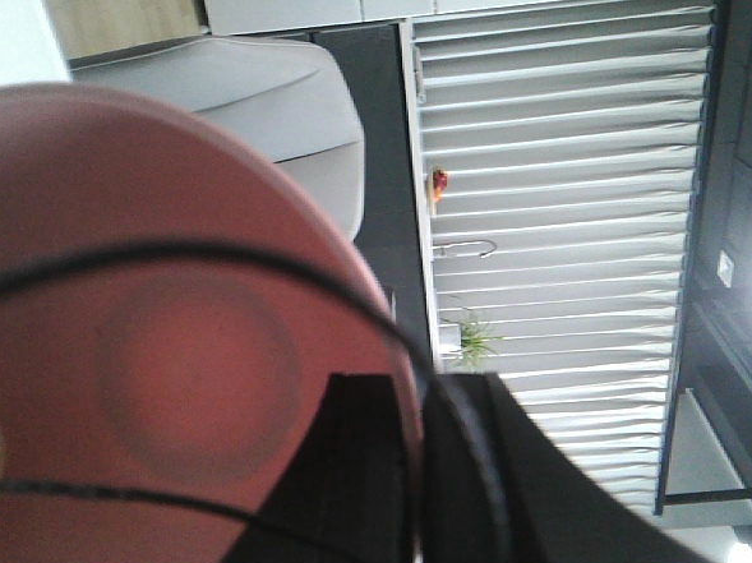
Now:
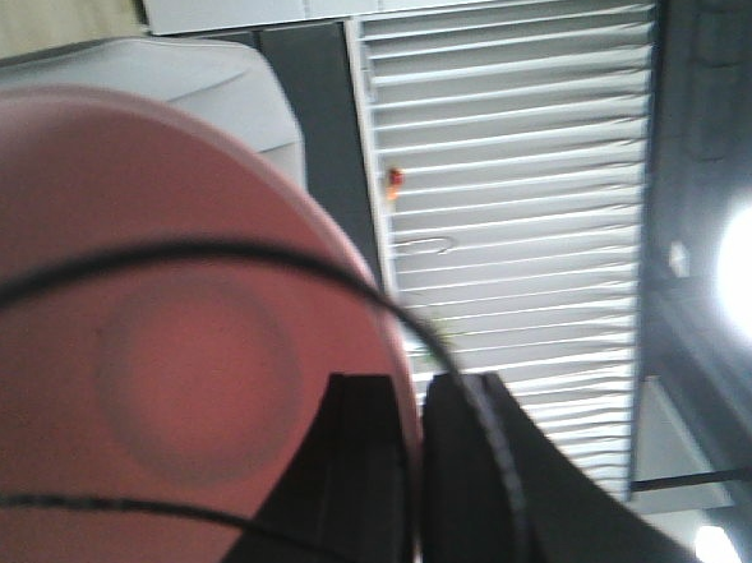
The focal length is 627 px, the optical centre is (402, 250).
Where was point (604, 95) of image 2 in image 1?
[657, 100]
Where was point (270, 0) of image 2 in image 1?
out of view
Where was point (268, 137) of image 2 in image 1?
[331, 136]
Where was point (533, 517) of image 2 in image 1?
on the gripper
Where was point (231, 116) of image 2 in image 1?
[300, 115]
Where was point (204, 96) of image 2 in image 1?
[277, 94]
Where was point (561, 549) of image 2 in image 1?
on the gripper
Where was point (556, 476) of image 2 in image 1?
on the gripper
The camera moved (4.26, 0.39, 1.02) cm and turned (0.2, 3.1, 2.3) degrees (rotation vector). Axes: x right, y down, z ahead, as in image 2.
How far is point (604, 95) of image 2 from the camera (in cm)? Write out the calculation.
In image 1: (657, 100)
Lens distortion: small
Without the rotation = (657, 100) rotated by (-0.2, -3.1, -2.3) degrees = (612, 96)
Shift in x = 612 - 604 = 8 px, too small to triangulate
Depth ≈ 378.8 cm
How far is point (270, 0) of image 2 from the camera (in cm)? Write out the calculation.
In image 1: out of view, so can't triangulate
Depth ≈ 287.5 cm
